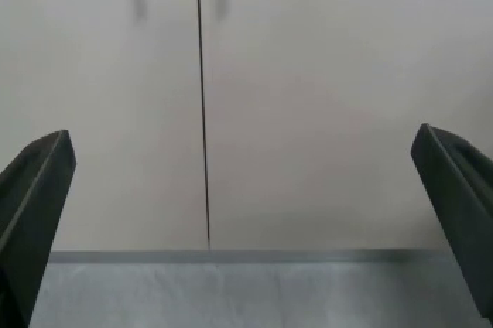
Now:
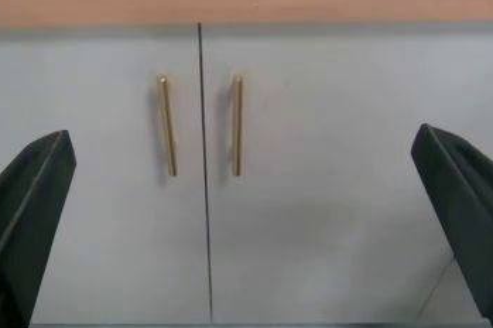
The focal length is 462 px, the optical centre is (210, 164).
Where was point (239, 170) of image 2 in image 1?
out of view
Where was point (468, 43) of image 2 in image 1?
out of view
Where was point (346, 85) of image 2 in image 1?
out of view
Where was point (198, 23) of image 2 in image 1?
out of view
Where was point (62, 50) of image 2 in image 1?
out of view
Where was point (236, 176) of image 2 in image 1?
out of view
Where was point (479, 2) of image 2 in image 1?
out of view
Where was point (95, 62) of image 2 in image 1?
out of view
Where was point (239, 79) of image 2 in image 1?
out of view
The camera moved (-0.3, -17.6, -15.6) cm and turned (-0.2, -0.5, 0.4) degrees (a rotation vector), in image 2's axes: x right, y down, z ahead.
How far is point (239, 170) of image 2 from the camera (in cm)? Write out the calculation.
In image 1: out of view, so can't triangulate
Depth ≈ 56.9 cm
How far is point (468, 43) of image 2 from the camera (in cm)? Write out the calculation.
In image 1: out of view, so can't triangulate
Depth ≈ 44.2 cm
